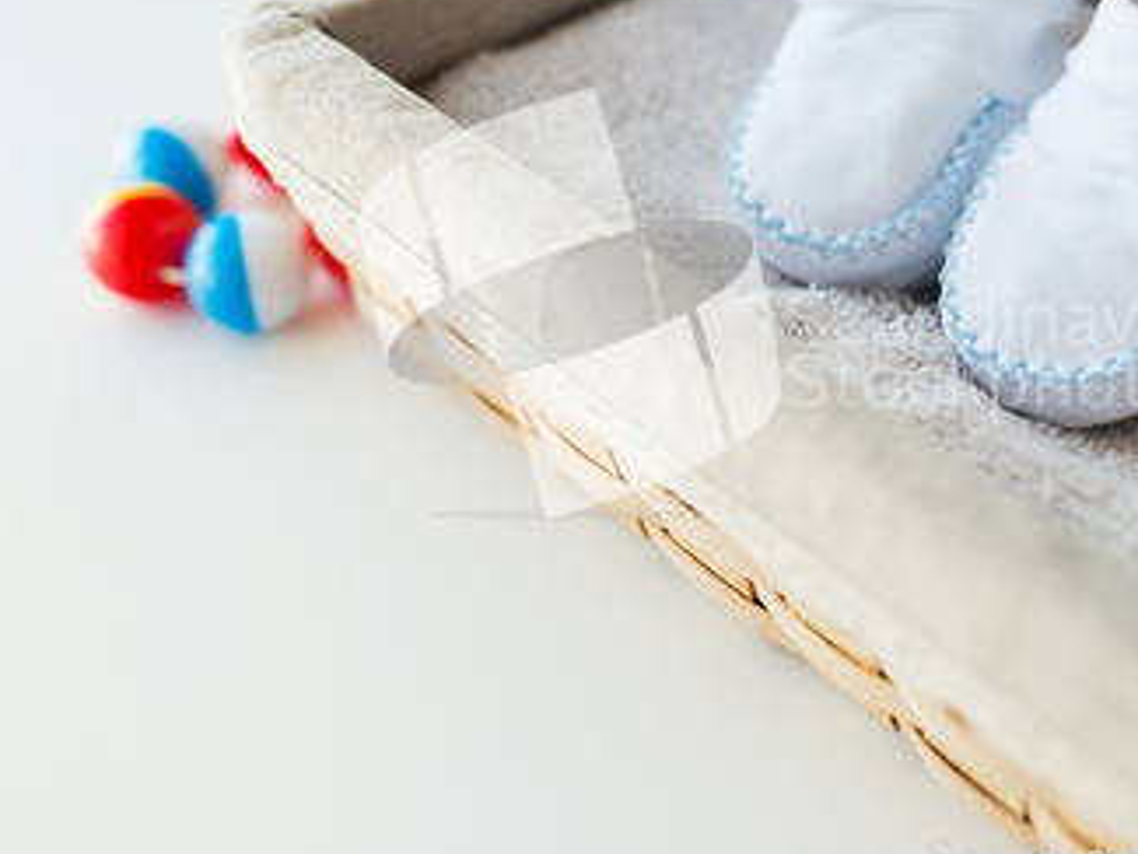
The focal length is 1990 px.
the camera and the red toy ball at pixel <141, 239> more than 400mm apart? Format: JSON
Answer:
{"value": true}
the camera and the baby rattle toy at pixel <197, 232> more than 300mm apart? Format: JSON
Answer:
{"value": true}
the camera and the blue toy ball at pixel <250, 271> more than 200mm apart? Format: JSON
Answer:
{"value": true}
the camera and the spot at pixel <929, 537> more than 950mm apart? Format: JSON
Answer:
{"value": false}
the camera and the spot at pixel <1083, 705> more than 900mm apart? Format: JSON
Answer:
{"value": false}
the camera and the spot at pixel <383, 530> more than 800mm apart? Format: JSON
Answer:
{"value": false}
